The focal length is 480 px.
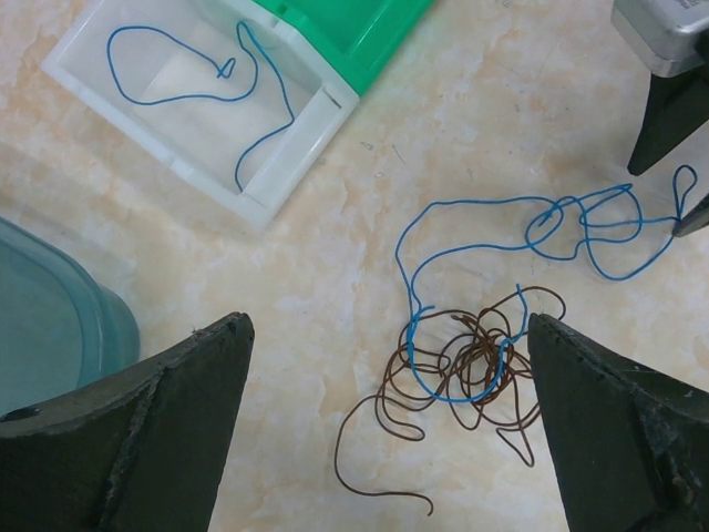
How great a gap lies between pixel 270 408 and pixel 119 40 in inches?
11.66

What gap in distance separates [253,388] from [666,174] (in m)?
0.34

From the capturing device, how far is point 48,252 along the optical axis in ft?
1.05

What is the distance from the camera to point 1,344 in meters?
0.41

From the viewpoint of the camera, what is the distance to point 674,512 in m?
0.07

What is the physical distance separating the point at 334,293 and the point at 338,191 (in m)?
0.08

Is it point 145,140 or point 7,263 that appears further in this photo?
point 7,263

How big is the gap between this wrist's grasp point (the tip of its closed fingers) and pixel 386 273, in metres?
0.21

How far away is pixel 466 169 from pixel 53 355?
1.191 ft

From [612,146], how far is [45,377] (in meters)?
0.48

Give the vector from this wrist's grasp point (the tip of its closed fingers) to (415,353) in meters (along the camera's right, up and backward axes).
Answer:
(0.035, -0.044, -0.199)

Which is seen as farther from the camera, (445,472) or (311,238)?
(311,238)

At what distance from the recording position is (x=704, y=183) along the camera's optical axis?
0.32m

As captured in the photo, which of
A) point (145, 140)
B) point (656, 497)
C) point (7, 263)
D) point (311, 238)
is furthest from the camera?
point (7, 263)

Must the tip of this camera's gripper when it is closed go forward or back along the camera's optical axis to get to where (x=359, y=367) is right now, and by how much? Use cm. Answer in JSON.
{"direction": "forward", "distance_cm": 20.6}

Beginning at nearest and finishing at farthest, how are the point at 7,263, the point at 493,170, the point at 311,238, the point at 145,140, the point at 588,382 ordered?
the point at 588,382 < the point at 145,140 < the point at 493,170 < the point at 311,238 < the point at 7,263

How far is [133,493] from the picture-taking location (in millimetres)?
85

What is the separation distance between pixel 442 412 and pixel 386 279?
0.10 metres

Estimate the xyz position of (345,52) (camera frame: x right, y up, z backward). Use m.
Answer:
(-0.006, 0.149, -0.335)

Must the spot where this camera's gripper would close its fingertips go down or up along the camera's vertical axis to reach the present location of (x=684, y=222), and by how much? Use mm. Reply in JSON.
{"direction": "up", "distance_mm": 46}

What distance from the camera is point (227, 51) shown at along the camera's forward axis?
1.314 ft

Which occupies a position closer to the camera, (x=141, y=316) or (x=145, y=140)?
(x=145, y=140)

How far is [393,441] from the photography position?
1.127 ft

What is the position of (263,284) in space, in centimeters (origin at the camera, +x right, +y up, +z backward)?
(-7.0, -1.4, -37.6)

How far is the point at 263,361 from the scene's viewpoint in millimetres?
369

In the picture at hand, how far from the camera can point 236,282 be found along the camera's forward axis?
381 millimetres

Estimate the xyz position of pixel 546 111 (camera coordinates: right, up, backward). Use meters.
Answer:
(0.144, 0.115, -0.347)
